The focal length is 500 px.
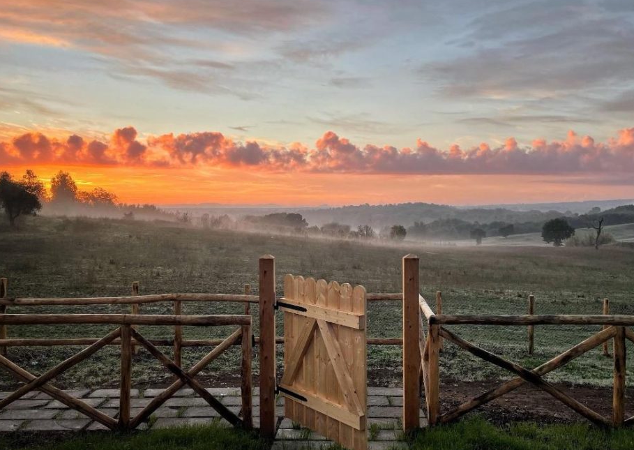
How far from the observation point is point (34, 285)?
2163 centimetres

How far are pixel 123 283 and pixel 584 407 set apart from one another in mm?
21488

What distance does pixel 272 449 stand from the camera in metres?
5.69

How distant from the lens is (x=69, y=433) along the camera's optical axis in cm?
627

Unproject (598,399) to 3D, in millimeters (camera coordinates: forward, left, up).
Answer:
(8138, -4714, -2928)

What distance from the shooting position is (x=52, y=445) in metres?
5.79

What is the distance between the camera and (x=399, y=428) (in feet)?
20.6

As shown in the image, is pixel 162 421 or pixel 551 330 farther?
pixel 551 330

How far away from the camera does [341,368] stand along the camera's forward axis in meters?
5.54

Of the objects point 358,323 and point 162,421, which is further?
point 162,421

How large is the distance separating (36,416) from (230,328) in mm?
8501

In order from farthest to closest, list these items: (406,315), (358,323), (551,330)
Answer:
(551,330) > (406,315) > (358,323)

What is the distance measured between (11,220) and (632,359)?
45825 mm

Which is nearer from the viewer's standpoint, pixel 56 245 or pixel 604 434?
pixel 604 434

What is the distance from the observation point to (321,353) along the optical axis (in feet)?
19.4

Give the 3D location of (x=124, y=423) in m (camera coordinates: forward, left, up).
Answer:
(6.24, 2.44, -2.52)

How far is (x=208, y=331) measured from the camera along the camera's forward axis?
49.9 ft

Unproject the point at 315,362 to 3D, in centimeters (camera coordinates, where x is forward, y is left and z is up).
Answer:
(604, 2, -169)

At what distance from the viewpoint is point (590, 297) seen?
84.6 feet

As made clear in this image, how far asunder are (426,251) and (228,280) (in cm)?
3751

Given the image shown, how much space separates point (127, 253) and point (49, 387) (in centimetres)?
2839

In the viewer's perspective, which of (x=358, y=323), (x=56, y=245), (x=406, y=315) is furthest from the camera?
(x=56, y=245)

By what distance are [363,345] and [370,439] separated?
1.47 meters
